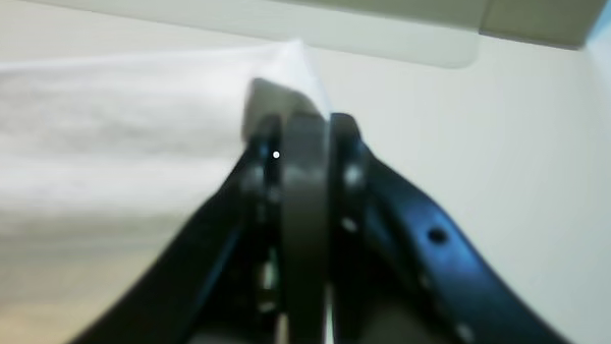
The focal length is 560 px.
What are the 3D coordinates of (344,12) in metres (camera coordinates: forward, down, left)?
(0.544, -0.154, -0.039)

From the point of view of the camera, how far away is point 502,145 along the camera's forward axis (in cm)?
43.4

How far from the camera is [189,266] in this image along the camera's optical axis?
79 mm

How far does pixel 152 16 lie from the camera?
0.547 m

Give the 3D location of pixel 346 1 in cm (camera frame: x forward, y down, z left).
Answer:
(53.8, -16.3, -4.1)

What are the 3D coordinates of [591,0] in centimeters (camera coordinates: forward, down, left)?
(48.0, -15.3, -25.5)

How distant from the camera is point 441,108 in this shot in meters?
0.461

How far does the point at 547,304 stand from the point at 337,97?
0.230 metres

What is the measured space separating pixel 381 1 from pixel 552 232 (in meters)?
0.272

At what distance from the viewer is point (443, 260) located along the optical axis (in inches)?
2.97

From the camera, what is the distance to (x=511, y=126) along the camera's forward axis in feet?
1.469

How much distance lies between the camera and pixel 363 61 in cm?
49.5

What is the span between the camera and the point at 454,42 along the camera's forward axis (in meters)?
0.518

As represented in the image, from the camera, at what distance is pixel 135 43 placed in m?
0.523
